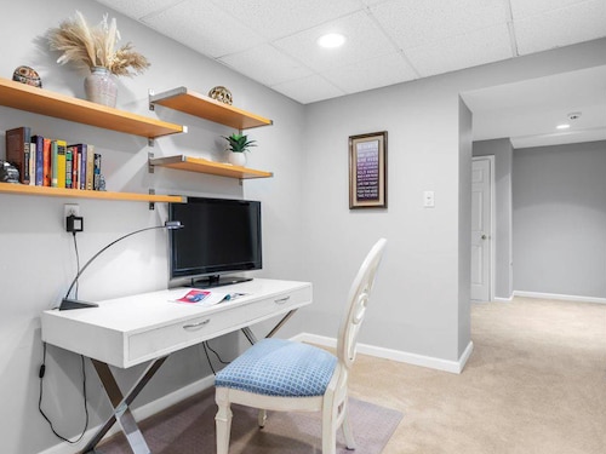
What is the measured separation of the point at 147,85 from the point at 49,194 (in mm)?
946

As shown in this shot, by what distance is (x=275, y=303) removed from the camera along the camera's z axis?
2253 mm

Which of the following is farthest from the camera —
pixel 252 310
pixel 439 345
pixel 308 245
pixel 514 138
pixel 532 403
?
pixel 514 138

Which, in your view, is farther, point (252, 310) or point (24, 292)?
point (252, 310)

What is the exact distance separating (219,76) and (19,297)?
1931mm

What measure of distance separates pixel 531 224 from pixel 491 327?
2.53 meters

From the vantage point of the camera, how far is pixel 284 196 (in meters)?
3.48

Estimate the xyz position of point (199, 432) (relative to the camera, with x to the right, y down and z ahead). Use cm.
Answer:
(-56, 111, 207)

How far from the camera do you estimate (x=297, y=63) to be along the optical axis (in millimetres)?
2824

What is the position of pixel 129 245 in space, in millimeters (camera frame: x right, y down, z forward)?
(-969, 101, 2104)

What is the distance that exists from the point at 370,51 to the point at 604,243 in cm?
500

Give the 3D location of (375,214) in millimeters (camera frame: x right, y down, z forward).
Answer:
(609, -104, 3432)

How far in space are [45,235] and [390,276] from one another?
2552mm

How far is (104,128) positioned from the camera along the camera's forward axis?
78.0 inches

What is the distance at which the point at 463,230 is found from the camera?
3.28m

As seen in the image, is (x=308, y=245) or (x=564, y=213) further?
(x=564, y=213)

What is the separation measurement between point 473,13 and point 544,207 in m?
4.79

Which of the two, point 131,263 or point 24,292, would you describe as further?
point 131,263

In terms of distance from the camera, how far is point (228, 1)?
2027 mm

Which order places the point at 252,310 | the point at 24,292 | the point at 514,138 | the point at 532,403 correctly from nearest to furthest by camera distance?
1. the point at 24,292
2. the point at 252,310
3. the point at 532,403
4. the point at 514,138

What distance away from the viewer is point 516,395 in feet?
8.94

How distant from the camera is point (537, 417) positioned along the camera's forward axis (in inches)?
95.5

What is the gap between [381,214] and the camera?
11.2 feet
